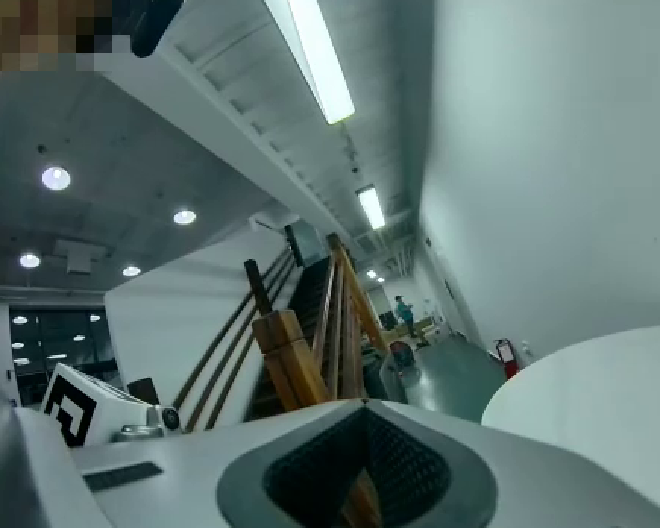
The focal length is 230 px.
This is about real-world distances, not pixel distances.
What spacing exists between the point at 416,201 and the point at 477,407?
8.553ft

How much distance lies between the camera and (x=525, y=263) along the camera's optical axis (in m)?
0.971

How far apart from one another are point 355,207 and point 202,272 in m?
2.203

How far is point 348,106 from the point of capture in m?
1.236

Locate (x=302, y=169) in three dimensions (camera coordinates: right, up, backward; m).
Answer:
(-0.277, 0.912, -2.197)

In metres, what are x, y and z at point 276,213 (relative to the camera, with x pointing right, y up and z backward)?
(-1.666, 1.587, -7.250)

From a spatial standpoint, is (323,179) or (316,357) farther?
(323,179)

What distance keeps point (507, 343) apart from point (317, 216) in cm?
239.9

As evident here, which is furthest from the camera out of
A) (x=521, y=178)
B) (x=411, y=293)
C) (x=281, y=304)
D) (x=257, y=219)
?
(x=257, y=219)

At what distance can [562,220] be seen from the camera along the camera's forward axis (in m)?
0.601

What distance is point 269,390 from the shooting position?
2.361m

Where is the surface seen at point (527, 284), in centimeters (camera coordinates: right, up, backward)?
(112.4, -9.2, -102.4)

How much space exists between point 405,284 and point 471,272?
3491 mm

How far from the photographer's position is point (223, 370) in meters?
2.269

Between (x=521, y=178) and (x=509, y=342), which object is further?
(x=509, y=342)

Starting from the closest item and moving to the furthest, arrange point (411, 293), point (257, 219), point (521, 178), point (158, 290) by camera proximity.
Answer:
point (521, 178)
point (158, 290)
point (411, 293)
point (257, 219)

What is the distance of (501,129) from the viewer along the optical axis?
745 millimetres

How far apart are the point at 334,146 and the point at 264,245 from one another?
318.5 cm

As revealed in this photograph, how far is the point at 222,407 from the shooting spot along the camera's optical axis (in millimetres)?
1977

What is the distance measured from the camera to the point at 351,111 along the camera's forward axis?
1272mm

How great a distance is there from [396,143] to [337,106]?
1237mm

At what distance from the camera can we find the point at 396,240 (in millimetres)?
4571

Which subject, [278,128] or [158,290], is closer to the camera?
[278,128]
